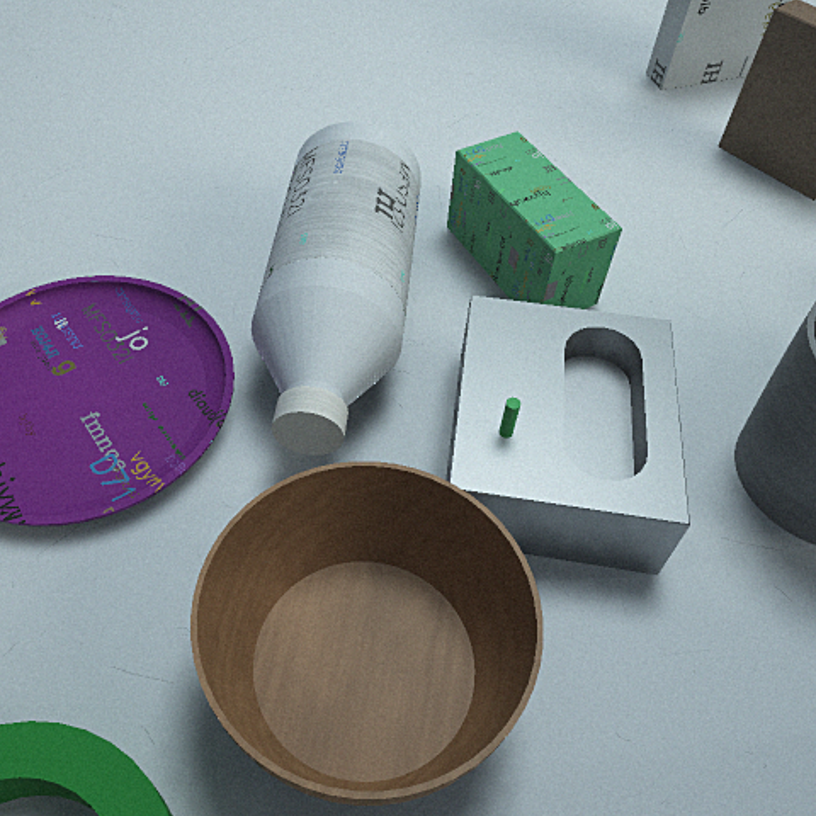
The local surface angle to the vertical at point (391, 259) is 40 deg.
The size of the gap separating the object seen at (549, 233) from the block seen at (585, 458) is 1 inch.
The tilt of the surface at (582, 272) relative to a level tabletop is 90 deg.
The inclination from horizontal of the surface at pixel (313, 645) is 0 deg.
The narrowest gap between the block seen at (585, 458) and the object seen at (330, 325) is 1 inch.
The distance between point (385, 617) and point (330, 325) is 5 inches.
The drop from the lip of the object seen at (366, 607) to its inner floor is 2 inches.
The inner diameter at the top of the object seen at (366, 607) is 4 inches.
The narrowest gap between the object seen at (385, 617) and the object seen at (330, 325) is 1 inch.
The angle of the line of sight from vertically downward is 37 deg.
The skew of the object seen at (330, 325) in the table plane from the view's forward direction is 0 deg.
